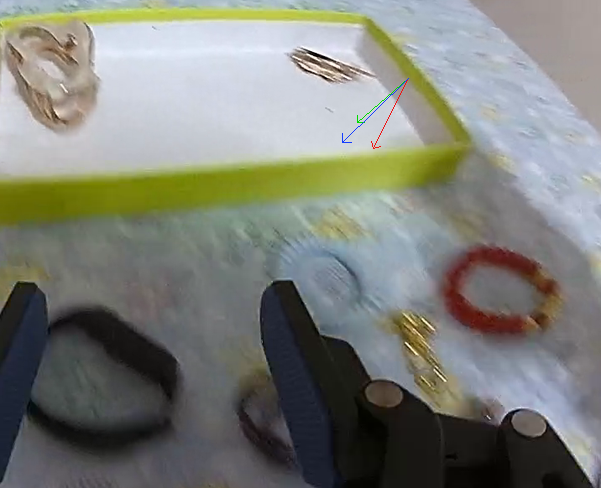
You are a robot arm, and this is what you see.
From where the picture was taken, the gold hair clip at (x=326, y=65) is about 35.8 cm away.
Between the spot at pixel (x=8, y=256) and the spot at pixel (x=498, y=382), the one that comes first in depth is the spot at pixel (x=8, y=256).
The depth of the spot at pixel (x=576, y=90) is 119.8 cm.
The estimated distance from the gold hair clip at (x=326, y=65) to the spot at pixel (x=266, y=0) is 11.7 cm.
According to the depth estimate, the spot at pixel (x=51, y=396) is 17.8 cm from the camera.
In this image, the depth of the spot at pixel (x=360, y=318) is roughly 24.2 cm.
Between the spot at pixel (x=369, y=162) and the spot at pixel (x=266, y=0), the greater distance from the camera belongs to the spot at pixel (x=266, y=0).
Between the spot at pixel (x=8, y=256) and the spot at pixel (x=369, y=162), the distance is 18.6 cm.
